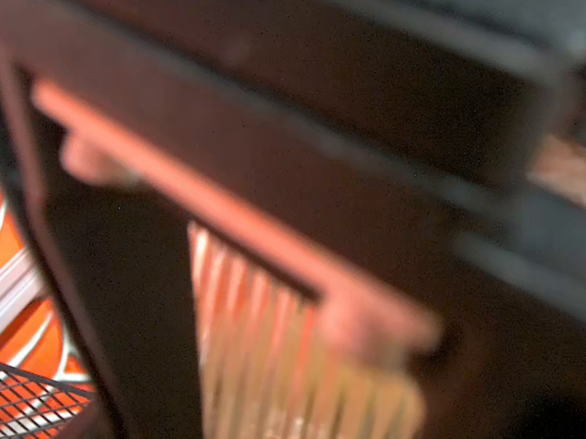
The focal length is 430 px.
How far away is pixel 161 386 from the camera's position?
6.1 centimetres

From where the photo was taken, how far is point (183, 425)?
0.214 ft

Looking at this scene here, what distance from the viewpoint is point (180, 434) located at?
0.066 metres

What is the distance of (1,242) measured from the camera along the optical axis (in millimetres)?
399
